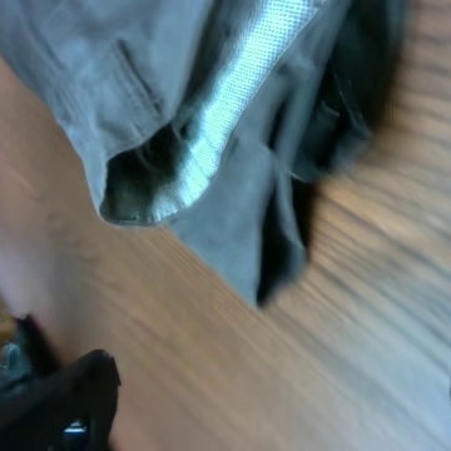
To bring the jaws onto the grey cloth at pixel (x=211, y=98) vertically in the wrist view, the gripper should travel 48 millimetres up.
Moving straight along its axis, the tool tip reaches the level of the grey cloth after 107 millimetres.
To line the gripper up with the grey cloth, it needs to move 32 millimetres to the left.
